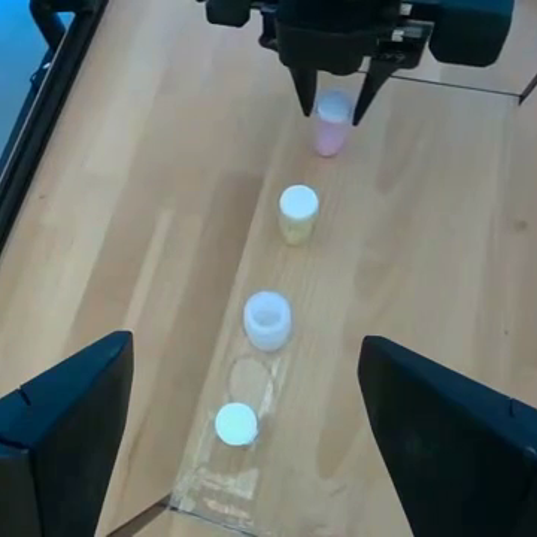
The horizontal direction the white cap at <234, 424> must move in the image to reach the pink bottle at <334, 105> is right.
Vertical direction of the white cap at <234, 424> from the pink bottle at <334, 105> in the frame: down
